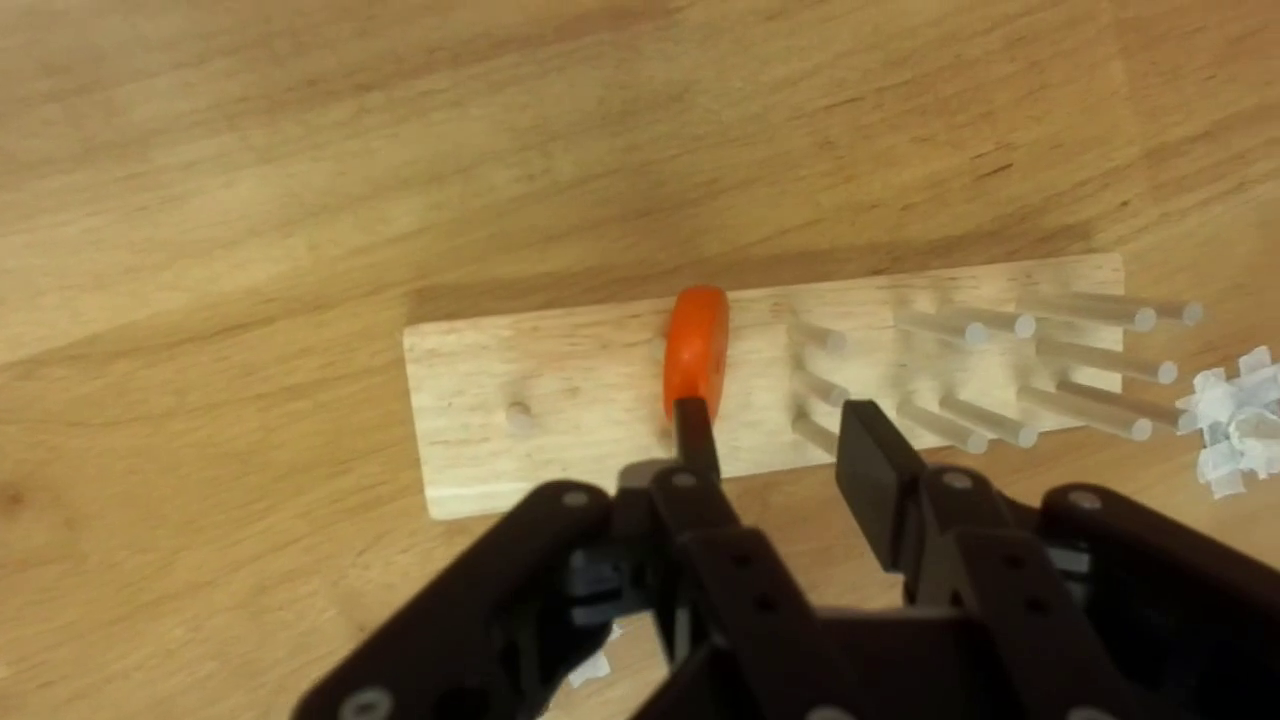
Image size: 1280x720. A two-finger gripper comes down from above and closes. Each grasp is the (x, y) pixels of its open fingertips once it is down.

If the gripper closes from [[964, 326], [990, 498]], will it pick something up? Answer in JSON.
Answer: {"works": false, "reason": "blocked"}

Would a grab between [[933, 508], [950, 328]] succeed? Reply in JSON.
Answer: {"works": false, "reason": "blocked"}

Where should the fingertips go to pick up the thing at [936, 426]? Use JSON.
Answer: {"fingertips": [[949, 367], [949, 472]]}

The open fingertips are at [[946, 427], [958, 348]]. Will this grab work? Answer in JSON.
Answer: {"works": false, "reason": "finger_hits_object"}

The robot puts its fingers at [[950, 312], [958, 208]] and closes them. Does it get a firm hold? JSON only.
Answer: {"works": false, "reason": "finger_hits_object"}

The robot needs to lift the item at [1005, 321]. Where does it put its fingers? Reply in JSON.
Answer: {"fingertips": [[942, 270], [945, 372]]}

